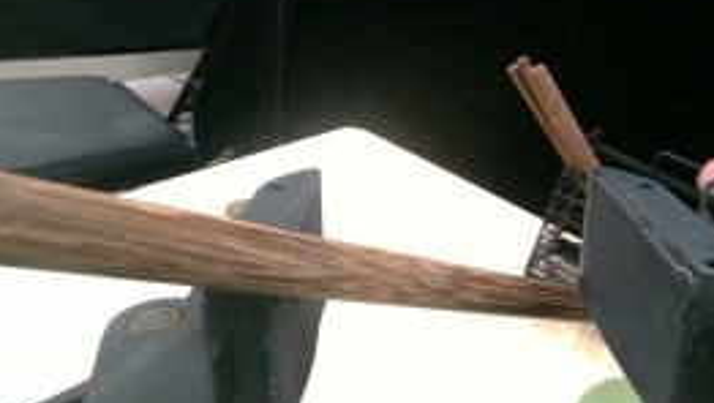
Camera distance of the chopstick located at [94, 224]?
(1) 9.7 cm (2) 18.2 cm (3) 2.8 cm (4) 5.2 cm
4
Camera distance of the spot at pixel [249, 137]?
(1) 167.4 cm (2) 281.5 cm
1
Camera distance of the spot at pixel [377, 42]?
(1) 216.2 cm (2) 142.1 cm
2
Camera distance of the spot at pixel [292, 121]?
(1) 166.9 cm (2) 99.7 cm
1
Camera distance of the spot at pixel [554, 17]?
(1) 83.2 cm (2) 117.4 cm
2
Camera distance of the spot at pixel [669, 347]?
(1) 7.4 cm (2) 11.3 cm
1
